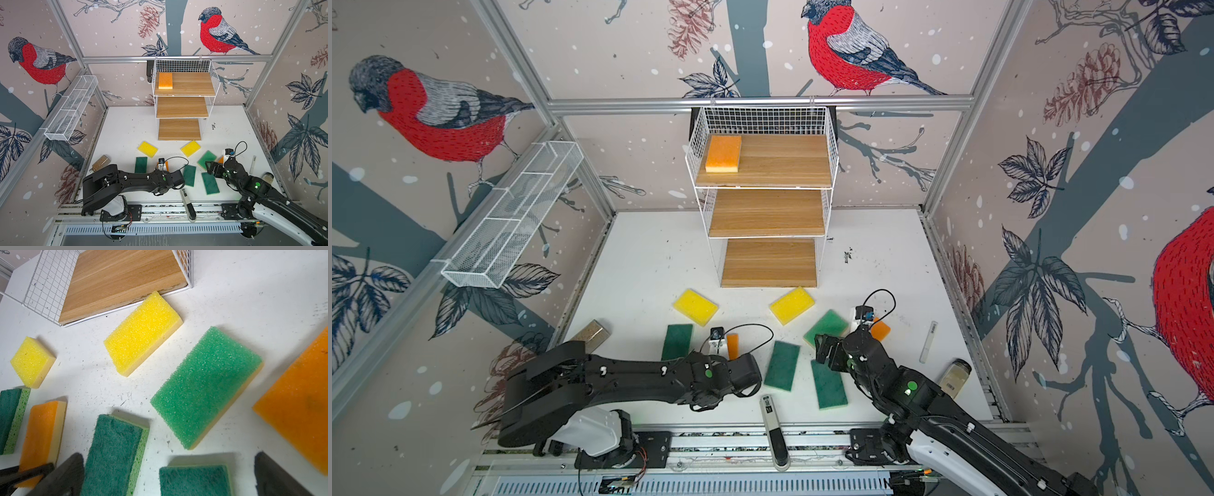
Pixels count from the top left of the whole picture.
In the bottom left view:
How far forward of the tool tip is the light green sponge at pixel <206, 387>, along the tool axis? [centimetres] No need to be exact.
9
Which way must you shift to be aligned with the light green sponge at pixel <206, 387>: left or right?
right
